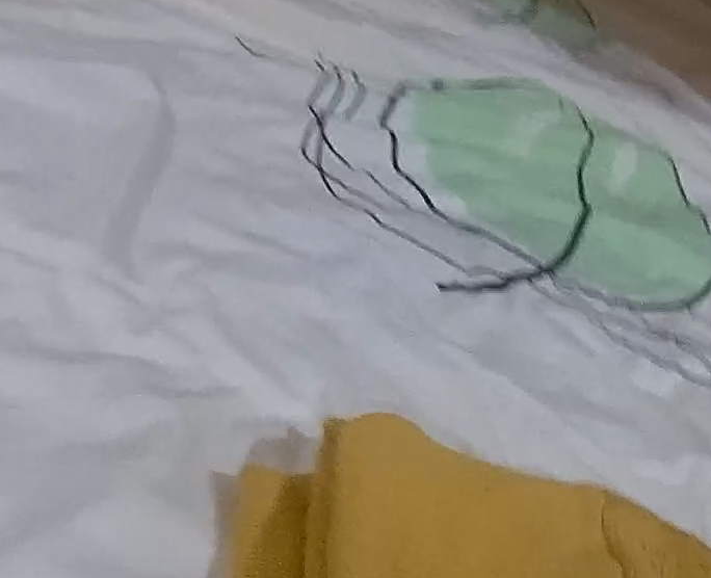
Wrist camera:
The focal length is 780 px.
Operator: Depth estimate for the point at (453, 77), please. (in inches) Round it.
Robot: 21 in.
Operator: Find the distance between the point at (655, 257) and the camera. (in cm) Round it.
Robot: 44 cm.
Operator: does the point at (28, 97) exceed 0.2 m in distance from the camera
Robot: Yes.
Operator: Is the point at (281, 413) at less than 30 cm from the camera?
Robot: Yes.
